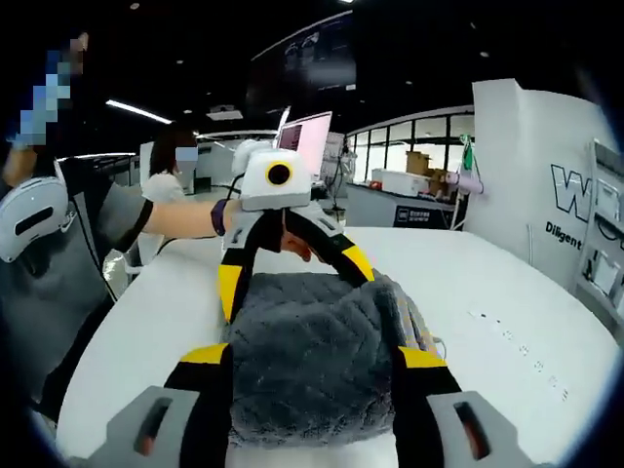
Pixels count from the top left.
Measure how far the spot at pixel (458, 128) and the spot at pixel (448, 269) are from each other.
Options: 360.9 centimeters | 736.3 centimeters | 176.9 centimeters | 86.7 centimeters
360.9 centimeters
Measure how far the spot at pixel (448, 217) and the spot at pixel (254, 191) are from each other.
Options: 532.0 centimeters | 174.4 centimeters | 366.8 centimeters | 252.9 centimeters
252.9 centimeters
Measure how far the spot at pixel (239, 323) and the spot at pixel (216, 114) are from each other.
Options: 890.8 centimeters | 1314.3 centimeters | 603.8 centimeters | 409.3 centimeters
603.8 centimeters
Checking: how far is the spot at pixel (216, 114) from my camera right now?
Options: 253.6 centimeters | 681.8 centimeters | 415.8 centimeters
415.8 centimeters
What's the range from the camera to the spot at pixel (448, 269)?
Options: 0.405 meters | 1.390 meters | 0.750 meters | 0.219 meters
0.405 meters
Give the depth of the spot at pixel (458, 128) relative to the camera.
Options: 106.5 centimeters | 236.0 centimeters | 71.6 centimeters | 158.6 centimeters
236.0 centimeters
